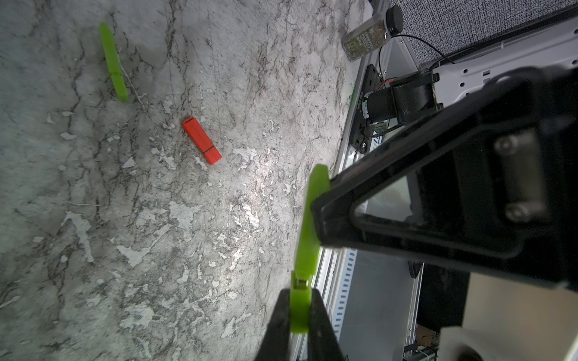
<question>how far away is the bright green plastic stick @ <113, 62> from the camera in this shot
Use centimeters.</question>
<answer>18.5 cm</answer>
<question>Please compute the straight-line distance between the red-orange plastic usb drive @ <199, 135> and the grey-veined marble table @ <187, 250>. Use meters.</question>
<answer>0.130 m</answer>
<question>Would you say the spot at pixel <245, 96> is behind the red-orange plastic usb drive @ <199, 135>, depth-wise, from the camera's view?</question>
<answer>yes</answer>
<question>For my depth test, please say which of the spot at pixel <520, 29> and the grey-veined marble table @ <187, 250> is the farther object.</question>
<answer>the spot at pixel <520, 29></answer>
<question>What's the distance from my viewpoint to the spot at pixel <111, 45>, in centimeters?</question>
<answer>18.5 cm</answer>
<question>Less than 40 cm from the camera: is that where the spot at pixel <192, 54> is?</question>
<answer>yes</answer>
